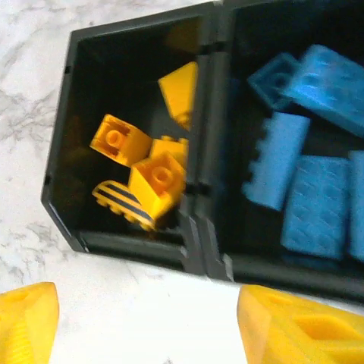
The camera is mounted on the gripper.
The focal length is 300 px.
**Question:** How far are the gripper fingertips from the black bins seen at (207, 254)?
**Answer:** I'd put it at 10.3 centimetres.

